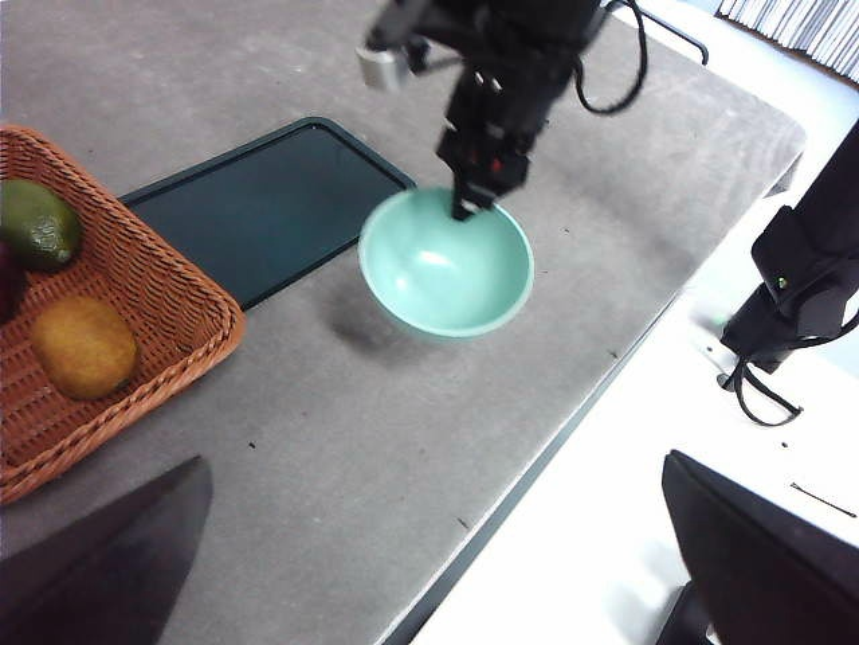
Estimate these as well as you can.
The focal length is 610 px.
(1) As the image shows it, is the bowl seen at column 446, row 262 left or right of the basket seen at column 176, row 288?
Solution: Right
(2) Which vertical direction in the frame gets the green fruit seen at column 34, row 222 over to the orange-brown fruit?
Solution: Down
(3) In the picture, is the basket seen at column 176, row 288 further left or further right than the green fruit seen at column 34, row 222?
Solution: Right
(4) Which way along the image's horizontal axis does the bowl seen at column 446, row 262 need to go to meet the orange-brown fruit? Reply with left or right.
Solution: Left
